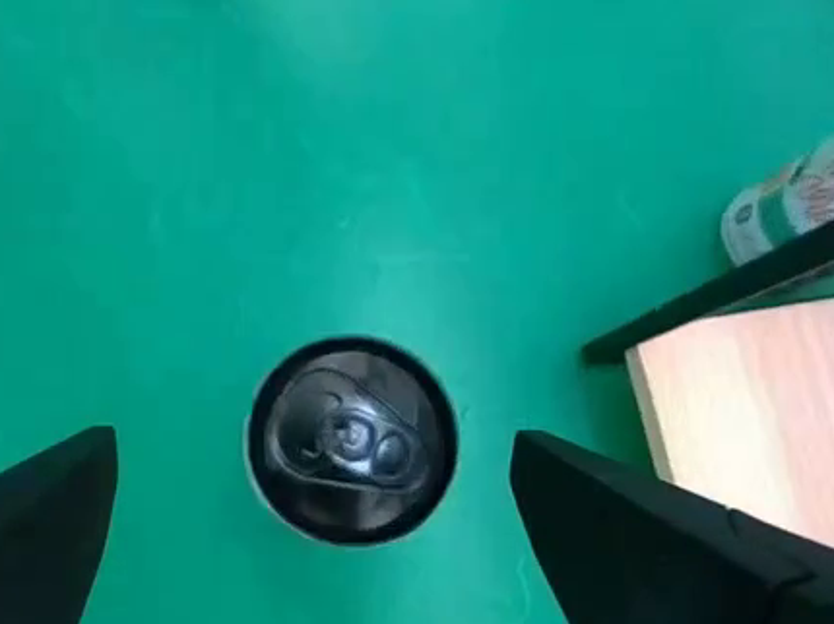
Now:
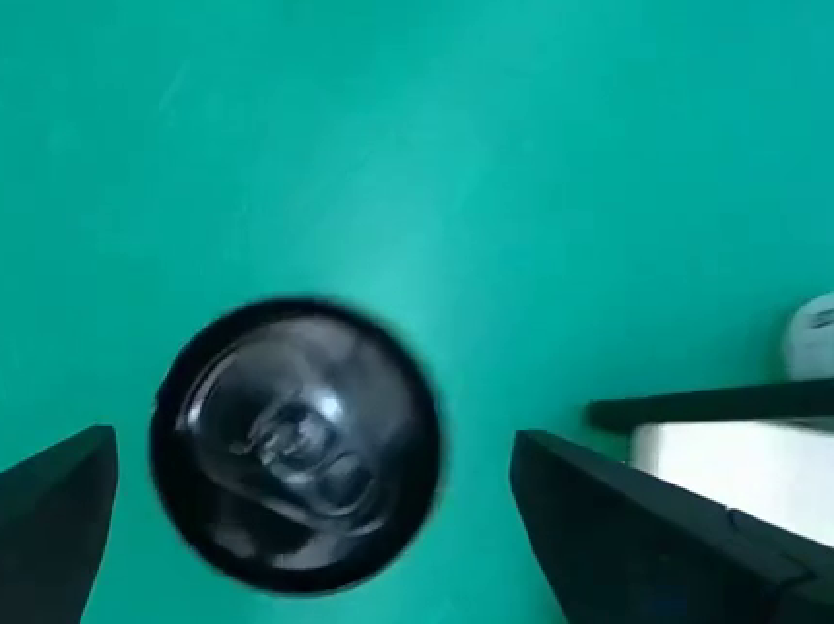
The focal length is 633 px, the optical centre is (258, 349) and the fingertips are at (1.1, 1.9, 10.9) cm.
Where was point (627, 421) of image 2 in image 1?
[616, 351]
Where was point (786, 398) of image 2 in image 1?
[733, 286]
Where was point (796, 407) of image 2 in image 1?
[742, 291]
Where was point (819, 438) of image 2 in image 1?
[768, 311]
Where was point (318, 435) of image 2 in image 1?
[363, 432]
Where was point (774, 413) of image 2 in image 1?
[728, 302]
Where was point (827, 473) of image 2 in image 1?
[782, 342]
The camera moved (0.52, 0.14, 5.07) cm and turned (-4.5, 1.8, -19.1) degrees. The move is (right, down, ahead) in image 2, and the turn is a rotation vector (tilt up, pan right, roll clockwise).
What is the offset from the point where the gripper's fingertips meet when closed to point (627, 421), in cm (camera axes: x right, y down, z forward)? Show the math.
Same point in image 1: (616, 351)
Lens distortion: small
With the camera's turn undone = (616, 351) rotated by (4.5, -1.8, 19.1) degrees = (577, 414)
Disparity in x = 577 − 627 = -50 px
Pixels from centre = 577 − 258 = 319 px
Depth = (focal length × move right − pixels from centre × move ahead) / disparity = (633 × 0.52 − 319 × 5.07) / (-50) = (329.16 − 1617.33) / (-50) = -1288.17 / (-50) = 25.8 cm
Right of the camera ≈ 15.2 cm
Down from the camera ≈ 3.0 cm
From the fingertips = (right, down, depth) − fingertips = (15.2, 3.0, 25.8) − (1.1, 1.9, 10.9) = (14.1, 1.1, 14.9) cm
Between the fingers? no
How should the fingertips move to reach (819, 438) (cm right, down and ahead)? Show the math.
Same point in image 1: (768, 311)
Lens distortion: small
With the camera's turn undone = (768, 311) rotated by (4.5, -1.8, 19.1) degrees = (728, 425)
Disparity in x = 728 − 819 = -91 px
Pixels from centre = 728 − 258 = 470 px
Depth = (focal length × move right − pixels from centre × move ahead) / disparity = (633 × 0.52 − 470 × 5.07) / (-91) = (329.16 − 2382.9) / (-91) = -2053.74 / (-91) = 22.6 cm
Right of the camera ≈ 20.4 cm
Down from the camera ≈ 3.2 cm
From the fingertips = (right, down, depth) − fingertips = (20.4, 3.2, 22.6) − (1.1, 1.9, 10.9) = (19.3, 1.3, 11.7) cm
Between the fingers? no
